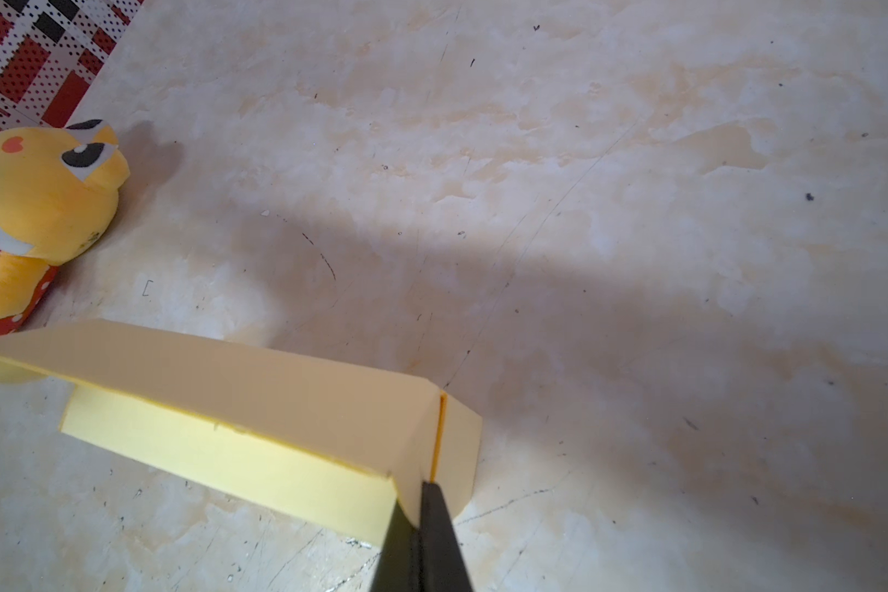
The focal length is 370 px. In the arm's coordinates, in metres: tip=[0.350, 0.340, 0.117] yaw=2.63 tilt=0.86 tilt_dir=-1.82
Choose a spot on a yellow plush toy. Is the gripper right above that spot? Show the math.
Yellow plush toy: at (29, 231)
Spot straight below the gripper: (451, 488)
Gap right in the image ~ -0.304 m
Gap up in the image ~ 0.156 m
Image right, in the arm's axes = (cos(yaw), sin(yaw)) = (cos(2.63), sin(2.63)) = (-0.872, 0.490)
Image up, in the arm's axes = (-sin(yaw), cos(yaw)) = (-0.490, -0.872)
Move = gap right * image right + gap up * image up = -0.304 * (-0.872, 0.490) + 0.156 * (-0.490, -0.872) = (0.189, -0.285) m
Goal = tip + move = (0.350, 0.340) + (0.189, -0.285) = (0.539, 0.055) m
Length of the move = sqrt(0.189**2 + (-0.285)**2) = 0.342 m
Lined up (within 0.02 m)? 0.342 >= 0.02, so no
